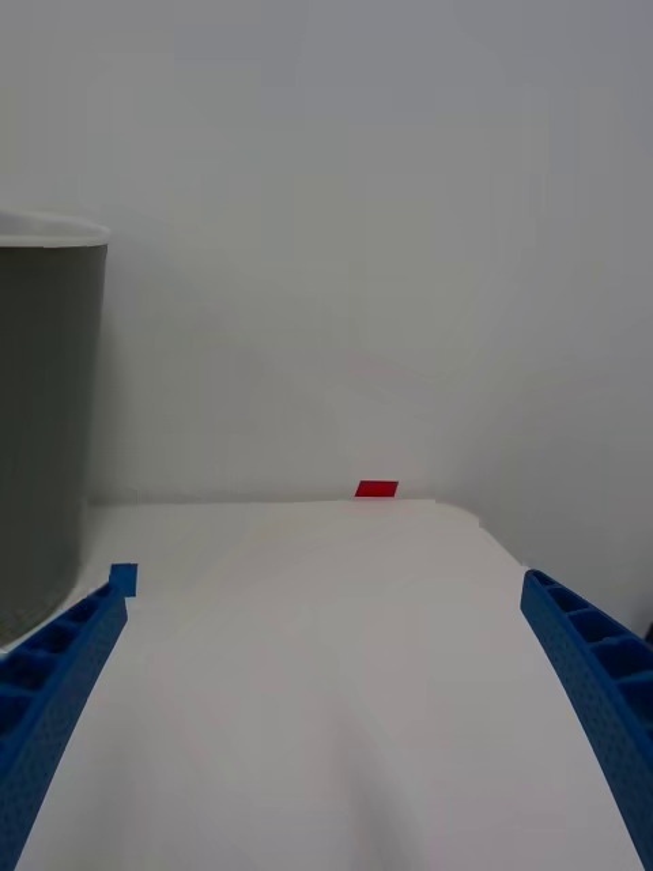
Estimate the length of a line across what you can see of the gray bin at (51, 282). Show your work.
Actual size ≈ 25.6 cm
Opposite edges: (54, 215), (54, 609)
Size in pixels = 609 - 215 = 394 px
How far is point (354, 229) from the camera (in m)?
0.42
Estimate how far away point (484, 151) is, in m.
0.42
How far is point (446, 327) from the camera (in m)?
0.48
